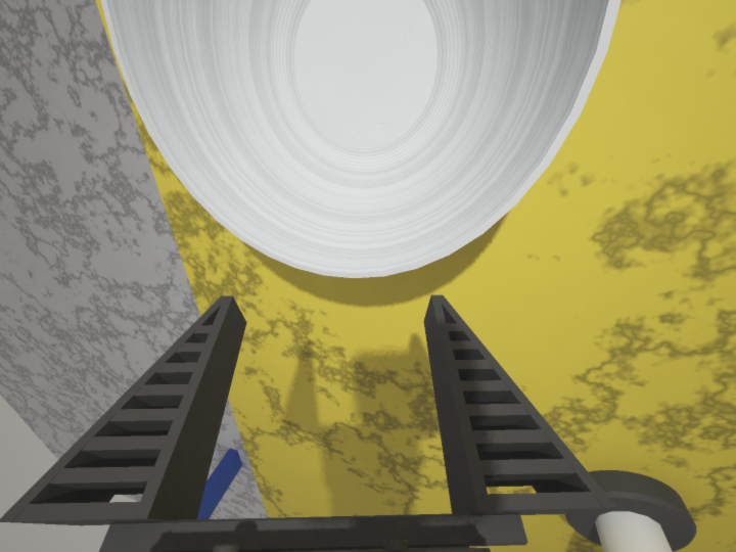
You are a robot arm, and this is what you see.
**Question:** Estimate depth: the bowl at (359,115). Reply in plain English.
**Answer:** Looks like 175 mm.

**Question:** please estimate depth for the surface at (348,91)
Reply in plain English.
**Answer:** Around 171 mm.

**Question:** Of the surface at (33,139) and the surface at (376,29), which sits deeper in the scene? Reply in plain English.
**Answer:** The surface at (33,139).

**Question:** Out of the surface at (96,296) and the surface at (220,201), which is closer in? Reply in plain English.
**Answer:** The surface at (220,201).

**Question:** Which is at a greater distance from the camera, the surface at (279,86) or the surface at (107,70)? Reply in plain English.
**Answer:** That's the surface at (107,70).

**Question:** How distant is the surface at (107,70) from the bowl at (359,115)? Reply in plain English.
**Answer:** Around 1519 mm.

